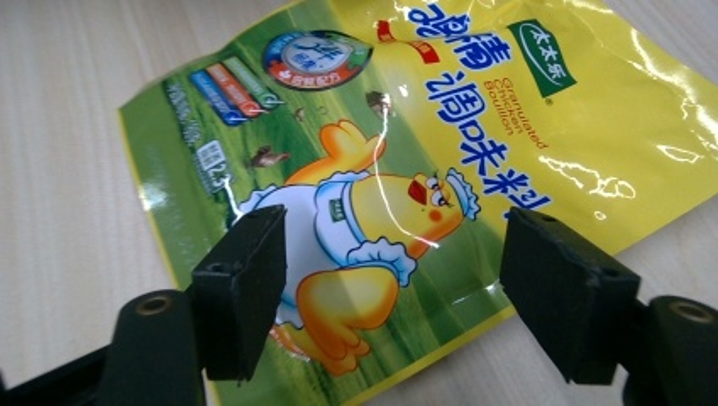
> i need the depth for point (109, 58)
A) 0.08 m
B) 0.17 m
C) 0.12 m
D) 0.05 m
B) 0.17 m
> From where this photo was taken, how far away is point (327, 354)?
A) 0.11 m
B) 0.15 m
A) 0.11 m
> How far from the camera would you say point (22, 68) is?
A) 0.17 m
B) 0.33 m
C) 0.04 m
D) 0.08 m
A) 0.17 m
